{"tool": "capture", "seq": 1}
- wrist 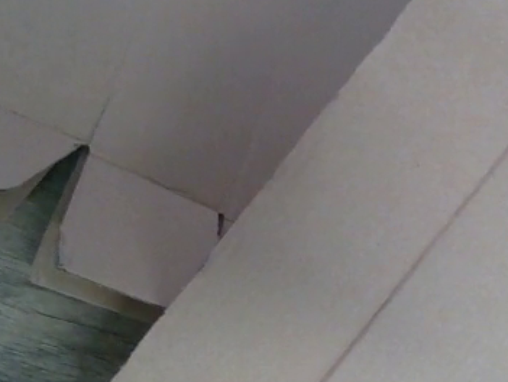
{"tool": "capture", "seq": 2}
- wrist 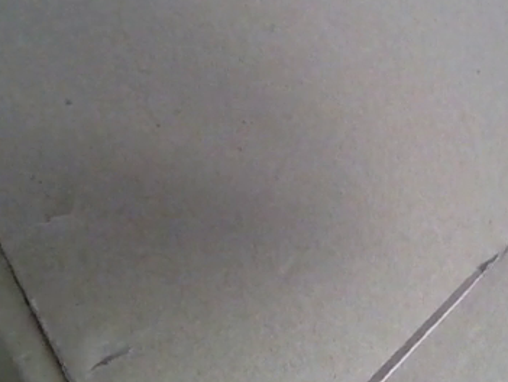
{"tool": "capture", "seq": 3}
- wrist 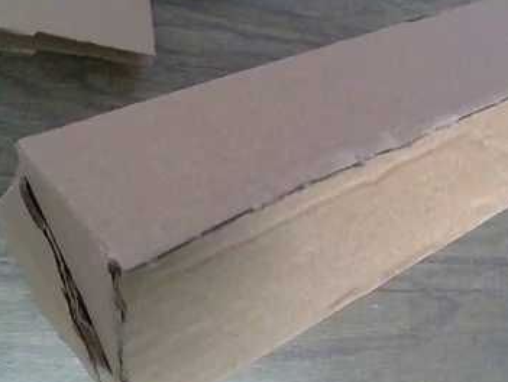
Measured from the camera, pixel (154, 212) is 10.0 cm away.
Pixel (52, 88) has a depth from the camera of 30.2 cm.
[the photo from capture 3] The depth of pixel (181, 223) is 9.8 cm.
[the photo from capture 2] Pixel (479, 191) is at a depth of 17.0 cm.
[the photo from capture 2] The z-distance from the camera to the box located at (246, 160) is 11.3 cm.
